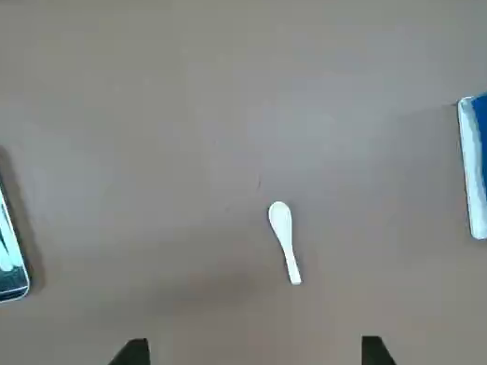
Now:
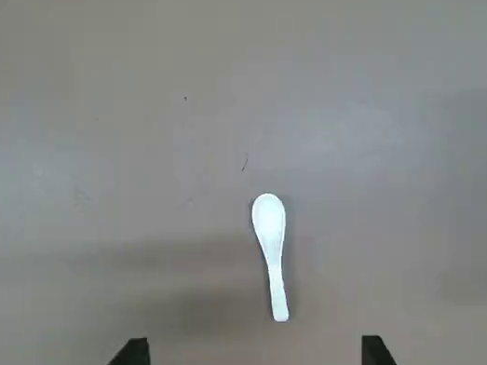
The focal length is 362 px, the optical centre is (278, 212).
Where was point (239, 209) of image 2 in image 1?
[259, 214]
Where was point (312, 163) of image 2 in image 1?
[304, 177]
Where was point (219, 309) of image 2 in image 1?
[255, 282]
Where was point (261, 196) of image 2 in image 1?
[273, 203]
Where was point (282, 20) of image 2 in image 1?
[272, 85]
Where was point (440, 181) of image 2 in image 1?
[391, 178]
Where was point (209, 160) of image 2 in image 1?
[236, 184]
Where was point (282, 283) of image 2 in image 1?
[295, 260]
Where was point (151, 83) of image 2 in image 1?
[190, 138]
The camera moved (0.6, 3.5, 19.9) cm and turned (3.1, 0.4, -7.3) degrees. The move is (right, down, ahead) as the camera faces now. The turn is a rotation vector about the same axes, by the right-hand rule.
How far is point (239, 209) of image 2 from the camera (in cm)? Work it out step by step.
Match in image 1: (259, 214)
Lens distortion: small
Without the rotation = (259, 214) rotated by (-3.1, -0.4, 7.3) degrees = (255, 231)
Shift in y = 231 - 209 = 22 px
Pixels from centre = 231 - 212 = 19 px
Depth = (focal length * move down - pixels from centre * move ahead) / shift = (362 * 3.5 - 19 * 19.9) / 22 = (1267 - 378.1) / 22 = 888.9 / 22 = 40.4 cm
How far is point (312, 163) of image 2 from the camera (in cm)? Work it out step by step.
Match in image 1: (304, 177)
Lens distortion: small
Without the rotation = (304, 177) rotated by (-3.1, -0.4, 7.3) degrees = (304, 200)
Shift in y = 200 - 163 = 37 px
Pixels from centre = 200 - 212 = -12 px
Depth = (focal length * move down - pixels from centre * move ahead) / shift = (362 * 3.5 - (-12) * 19.9) / 37 = (1267 - (-238.8)) / 37 = 1505.8 / 37 = 40.7 cm
